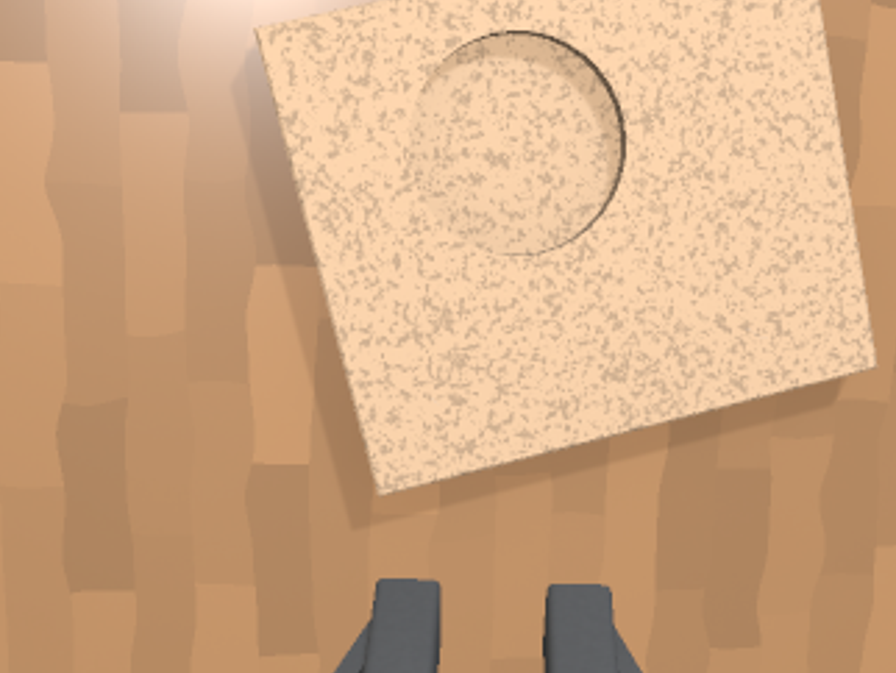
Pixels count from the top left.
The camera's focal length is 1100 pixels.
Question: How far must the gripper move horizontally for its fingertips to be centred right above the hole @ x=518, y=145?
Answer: 2 inches

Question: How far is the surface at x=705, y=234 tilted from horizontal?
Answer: 0°

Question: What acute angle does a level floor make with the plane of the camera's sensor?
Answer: 9°

